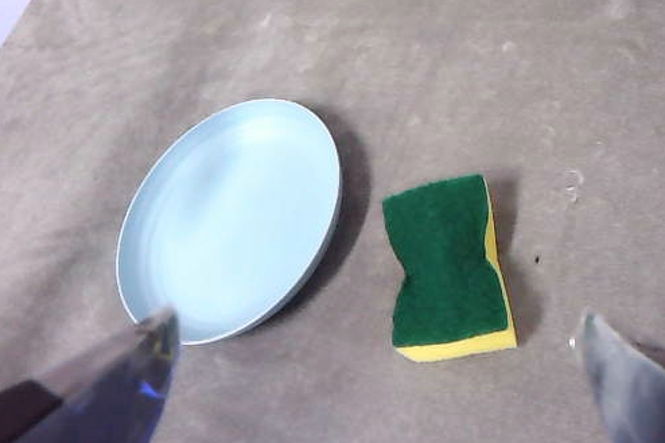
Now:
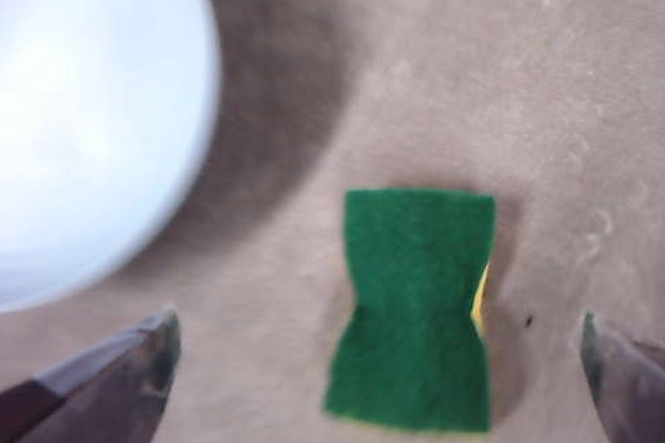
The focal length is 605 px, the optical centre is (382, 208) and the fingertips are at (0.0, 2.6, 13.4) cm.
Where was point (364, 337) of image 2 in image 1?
[411, 289]
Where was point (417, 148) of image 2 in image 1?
[434, 169]
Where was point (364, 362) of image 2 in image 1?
[413, 304]
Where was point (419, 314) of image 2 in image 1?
[444, 261]
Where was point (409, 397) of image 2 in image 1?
[448, 316]
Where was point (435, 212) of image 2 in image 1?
[442, 193]
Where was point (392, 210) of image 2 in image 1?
[412, 202]
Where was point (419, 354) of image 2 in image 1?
[449, 287]
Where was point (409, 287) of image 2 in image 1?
[434, 246]
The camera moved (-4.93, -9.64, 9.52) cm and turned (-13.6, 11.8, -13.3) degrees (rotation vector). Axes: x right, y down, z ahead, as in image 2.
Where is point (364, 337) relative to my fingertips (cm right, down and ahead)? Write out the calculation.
Match in image 1: (411, 289)
Lens distortion: small
Without the rotation = (411, 289) rotated by (13.6, -11.8, 13.3) degrees = (283, 135)
Shift in y = 135 - 337 = -202 px
Pixels from centre = 135 - 208 = -73 px
Depth = (focal length * move down - pixels from centre * move ahead) / shift = (605 * (-9.64) - (-73) * 9.52) / (-202) = (-5832.2 - (-694.96)) / (-202) = -5137.24 / (-202) = 25.4 cm
Right of the camera = (x - centre x) * depth / focal length = (364 - 382) * 25.4 / 605 = -0.8 cm
Down from the camera = (y - centre y) * depth / focal length = (337 - 208) * 25.4 / 605 = 5.4 cm
Offset = (right, down, depth) - fingertips = (-0.8, 5.4, 25.4) - (0.0, 2.6, 13.4) = (-0.8, 2.8, 12.0) cm
Is that point where the fingertips would close? no
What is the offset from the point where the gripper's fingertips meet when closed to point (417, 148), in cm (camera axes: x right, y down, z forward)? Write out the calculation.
Match in image 1: (434, 169)
Lens distortion: small
Without the rotation = (434, 169) rotated by (13.6, -11.8, 13.3) degrees = (334, 19)
Shift in y = 19 - 148 = -129 px
Pixels from centre = 19 - 208 = -189 px
Depth = (focal length * move down - pixels from centre * move ahead) / shift = (605 * (-9.64) - (-189) * 9.52) / (-129) = (-5832.2 - (-1799.28)) / (-129) = -4032.92 / (-129) = 31.3 cm
Right of the camera = (x - centre x) * depth / focal length = (417 - 382) * 31.3 / 605 = 1.8 cm
Down from the camera = (y - centre y) * depth / focal length = (148 - 208) * 31.3 / 605 = -3.1 cm
Offset = (right, down, depth) - fingertips = (1.8, -3.1, 31.3) - (0.0, 2.6, 13.4) = (1.8, -5.7, 17.9) cm
Is that point where the fingertips would close? no
